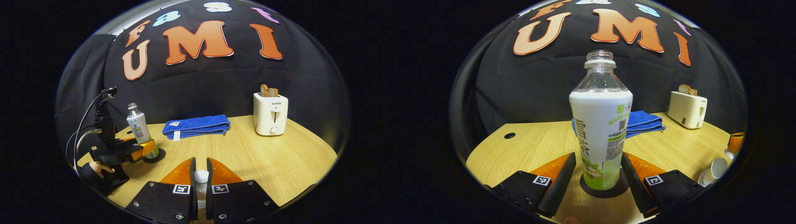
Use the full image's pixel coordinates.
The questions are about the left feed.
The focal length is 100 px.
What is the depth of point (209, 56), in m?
0.440
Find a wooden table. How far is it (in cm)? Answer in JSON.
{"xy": [264, 162], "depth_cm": 20.0}
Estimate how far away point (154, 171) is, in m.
0.230
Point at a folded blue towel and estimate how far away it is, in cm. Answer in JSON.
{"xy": [197, 125], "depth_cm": 47.5}
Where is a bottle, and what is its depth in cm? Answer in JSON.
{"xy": [138, 124], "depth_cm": 24.2}
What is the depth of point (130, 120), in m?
0.231
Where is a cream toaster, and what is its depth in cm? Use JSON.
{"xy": [270, 118], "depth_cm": 29.1}
